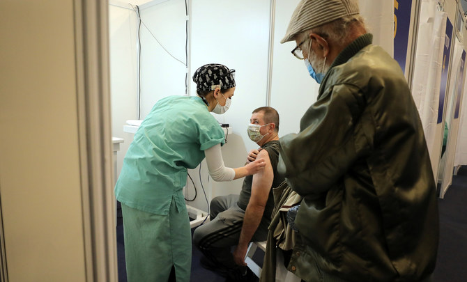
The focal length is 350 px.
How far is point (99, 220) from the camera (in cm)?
82.0
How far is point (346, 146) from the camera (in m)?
0.958
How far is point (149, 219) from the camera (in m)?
1.529
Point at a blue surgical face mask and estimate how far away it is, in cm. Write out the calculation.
Location: (311, 70)
Opposite edges: (309, 40), (319, 83)
Apparent span = √((319 - 309)² + (83 - 40)²) = 44 px
Real span ≈ 15.4 cm
Distance = focal length · real span / apparent span = 350 · 15.4 / 44 = 122.5 cm
